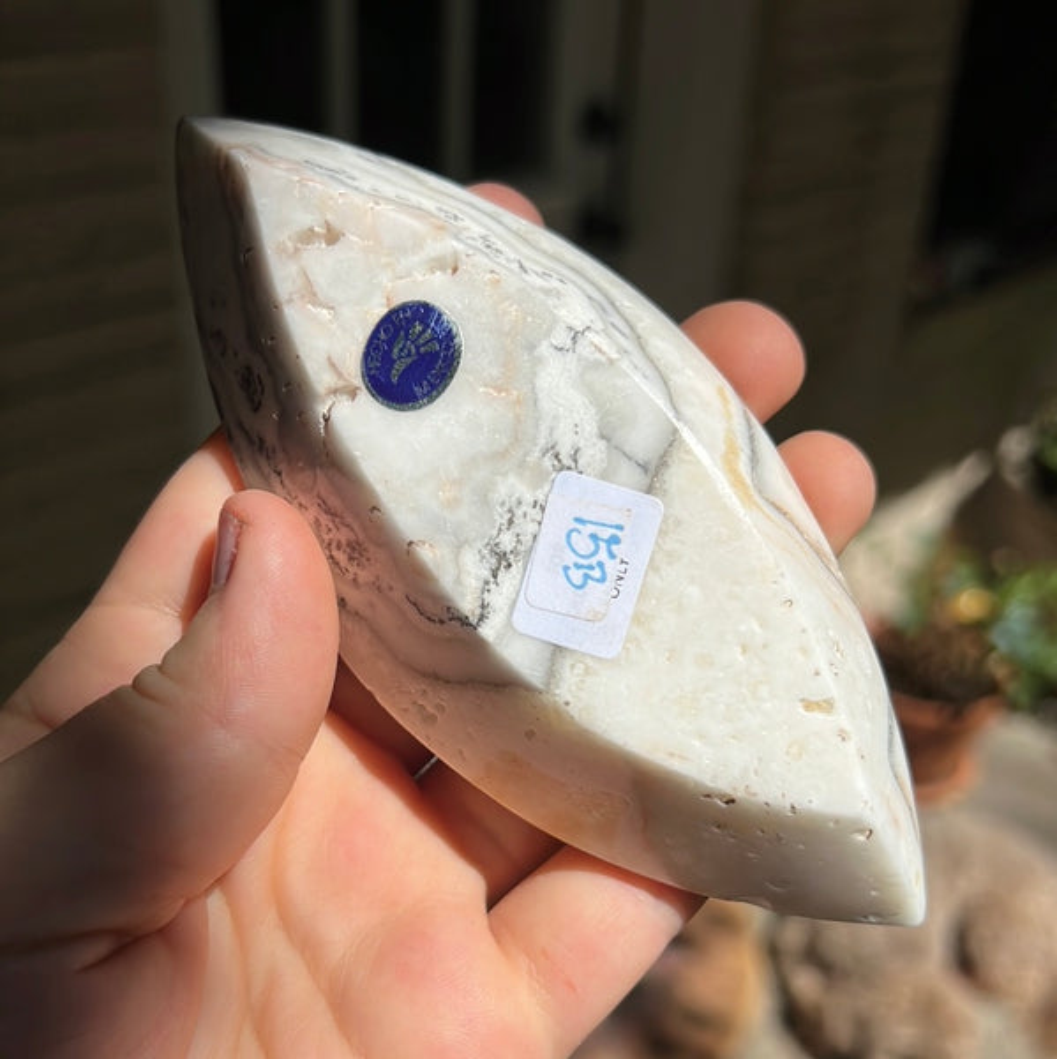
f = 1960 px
What length does the white price sticker at (588, 565) have in inches? A rough figure will do. Say it as you would aloud.
Answer: one inch
Could you tell me how long the rock at (546, 530) is in the real world in inches? A rough figure will do. Say it as you would aloud.
Answer: six inches
What's the depth of the rock at (546, 530) in this frame in inches? A rough figure will do. Say it as you would aloud.
Answer: ten inches
Please check if the rock at (546, 530)'s width goes beyond 5 inches.
Answer: no
